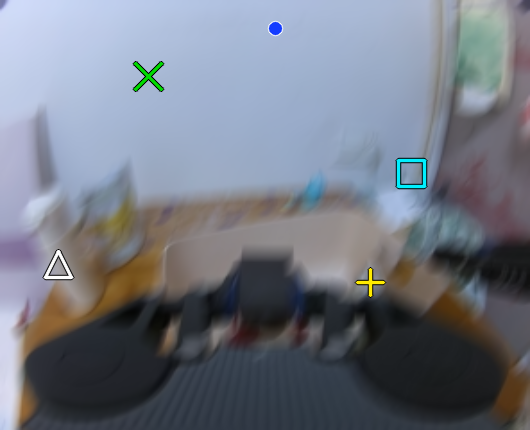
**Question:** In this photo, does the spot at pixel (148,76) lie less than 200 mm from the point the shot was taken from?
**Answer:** nope

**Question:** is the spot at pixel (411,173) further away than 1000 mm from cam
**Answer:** nope

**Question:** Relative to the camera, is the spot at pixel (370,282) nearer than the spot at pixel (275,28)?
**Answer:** yep

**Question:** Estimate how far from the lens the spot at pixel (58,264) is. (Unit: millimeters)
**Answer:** Maybe 233 mm.

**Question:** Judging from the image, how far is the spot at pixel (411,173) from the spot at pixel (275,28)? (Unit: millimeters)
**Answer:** Roughly 670 mm in a straight line.

